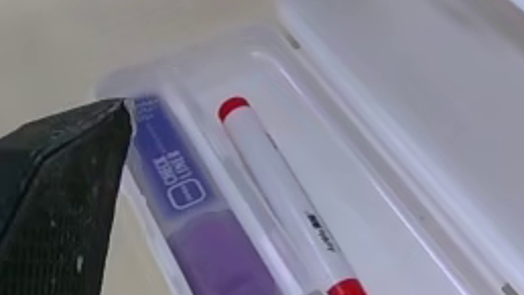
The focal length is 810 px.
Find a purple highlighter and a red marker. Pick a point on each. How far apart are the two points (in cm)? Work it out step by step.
Purple highlighter: pixel (230, 281), depth ~ 27.5 cm
Red marker: pixel (252, 143), depth ~ 32.6 cm
Offset in the image plane ~ 4.0 cm
Depth offset = 32.6 - 27.5 = 5.1 cm
Total distance = sqrt(offset in the image plane**2 + depth offset**2) = sqrt(4.0**2 + 5.1**2) = 6.5 cm
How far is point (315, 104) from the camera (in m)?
0.345
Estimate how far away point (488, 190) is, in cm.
27.5
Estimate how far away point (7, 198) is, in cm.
7.0
